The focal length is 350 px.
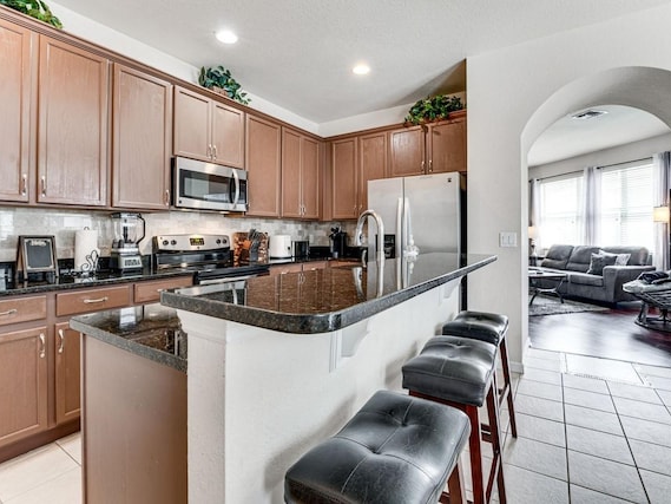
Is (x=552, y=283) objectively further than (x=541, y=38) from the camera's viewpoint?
Yes

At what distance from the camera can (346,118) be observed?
476 centimetres

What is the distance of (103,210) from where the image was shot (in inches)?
104

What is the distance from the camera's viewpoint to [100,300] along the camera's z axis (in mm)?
2163

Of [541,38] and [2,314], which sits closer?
[2,314]

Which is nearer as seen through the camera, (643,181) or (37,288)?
(37,288)

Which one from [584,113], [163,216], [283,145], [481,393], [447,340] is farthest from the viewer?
[584,113]

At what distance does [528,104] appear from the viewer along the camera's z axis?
289cm

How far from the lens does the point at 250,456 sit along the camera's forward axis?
85 cm

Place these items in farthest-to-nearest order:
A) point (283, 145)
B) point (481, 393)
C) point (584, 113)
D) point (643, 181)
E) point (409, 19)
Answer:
point (643, 181) → point (584, 113) → point (283, 145) → point (409, 19) → point (481, 393)

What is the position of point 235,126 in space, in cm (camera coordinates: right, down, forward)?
(-97, -121, 343)

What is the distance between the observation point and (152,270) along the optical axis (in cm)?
277

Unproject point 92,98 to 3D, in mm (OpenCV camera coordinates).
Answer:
(-1637, -1033, 2403)

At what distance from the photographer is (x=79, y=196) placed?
2.35 m

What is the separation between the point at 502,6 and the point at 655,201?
552 cm

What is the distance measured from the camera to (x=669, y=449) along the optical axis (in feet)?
6.30

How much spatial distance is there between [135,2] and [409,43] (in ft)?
6.66

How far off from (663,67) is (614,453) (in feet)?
8.36

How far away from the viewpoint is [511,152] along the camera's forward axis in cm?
298

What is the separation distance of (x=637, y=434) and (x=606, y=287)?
14.4 ft

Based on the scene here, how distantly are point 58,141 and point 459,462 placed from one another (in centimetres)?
276

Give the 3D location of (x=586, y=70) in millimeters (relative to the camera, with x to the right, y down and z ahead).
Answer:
(1911, -1380, 2677)

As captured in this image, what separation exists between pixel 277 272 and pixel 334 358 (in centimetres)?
239
